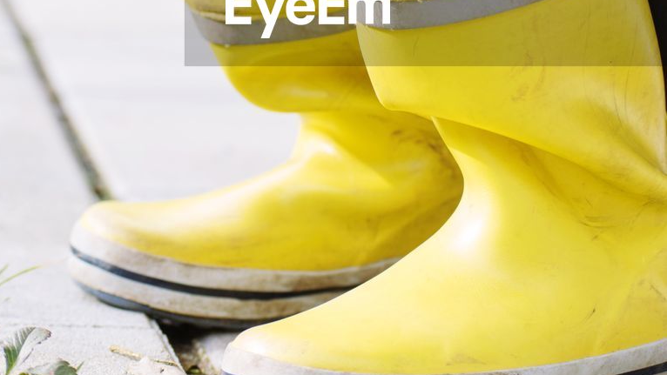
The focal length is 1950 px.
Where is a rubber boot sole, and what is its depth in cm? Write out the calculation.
Pixel: (201, 286)
Edge pixels: (71, 273), (384, 269)
Apparent size = sqrt((384 - 71)^2 + (273 - 269)^2) = 313 px
Physical size: about 16.4 cm
Depth = focal length * physical size / apparent size = 1950 * 16.4 / 313 = 102.2 cm
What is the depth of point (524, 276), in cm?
89.5
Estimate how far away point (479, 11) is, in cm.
86.7
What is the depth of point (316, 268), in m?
1.04
